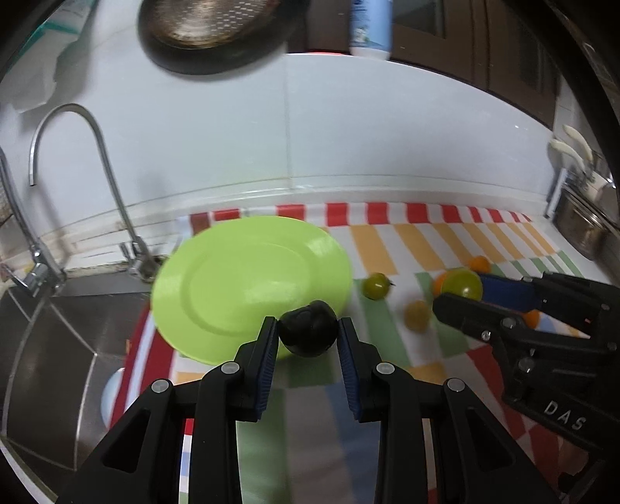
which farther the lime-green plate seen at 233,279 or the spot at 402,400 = the lime-green plate seen at 233,279
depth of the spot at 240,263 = 27 cm
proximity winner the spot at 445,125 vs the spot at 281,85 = the spot at 281,85
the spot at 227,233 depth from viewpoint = 31 cm
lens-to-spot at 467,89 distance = 24 cm
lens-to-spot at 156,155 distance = 27 cm
